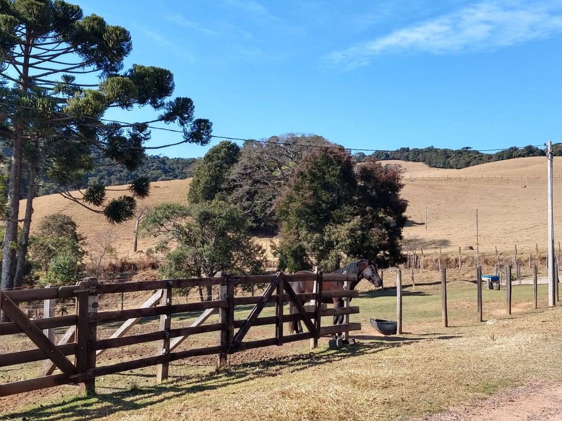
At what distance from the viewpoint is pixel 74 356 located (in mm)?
7777

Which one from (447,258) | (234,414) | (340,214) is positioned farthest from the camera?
(447,258)

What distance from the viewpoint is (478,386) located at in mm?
7049

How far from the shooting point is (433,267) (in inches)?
1664

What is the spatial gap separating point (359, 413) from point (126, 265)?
38.0m

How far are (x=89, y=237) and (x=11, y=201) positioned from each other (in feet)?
118

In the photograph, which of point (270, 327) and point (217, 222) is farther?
point (217, 222)

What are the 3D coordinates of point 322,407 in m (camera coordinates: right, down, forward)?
(0.42, 2.02, 5.90)

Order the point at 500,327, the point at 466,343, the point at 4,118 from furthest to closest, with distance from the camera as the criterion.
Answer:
the point at 4,118 → the point at 500,327 → the point at 466,343

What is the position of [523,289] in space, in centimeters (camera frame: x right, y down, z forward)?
(1155, 375, 2776)

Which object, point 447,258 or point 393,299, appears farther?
point 447,258

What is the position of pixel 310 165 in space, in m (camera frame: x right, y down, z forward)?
(1.85, -2.87, 36.48)

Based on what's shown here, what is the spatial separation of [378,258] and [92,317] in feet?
94.0

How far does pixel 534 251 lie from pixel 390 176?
1269cm

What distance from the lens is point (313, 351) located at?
432 inches

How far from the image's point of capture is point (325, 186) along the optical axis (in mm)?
35981

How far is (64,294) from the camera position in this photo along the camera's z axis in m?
7.15

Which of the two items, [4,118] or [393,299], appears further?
[393,299]

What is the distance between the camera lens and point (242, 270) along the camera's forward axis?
28.8 meters

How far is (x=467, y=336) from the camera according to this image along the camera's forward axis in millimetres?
11994

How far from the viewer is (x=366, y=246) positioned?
3310cm

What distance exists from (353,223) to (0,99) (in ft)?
66.7

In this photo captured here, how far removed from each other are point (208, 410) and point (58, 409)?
1.92 meters
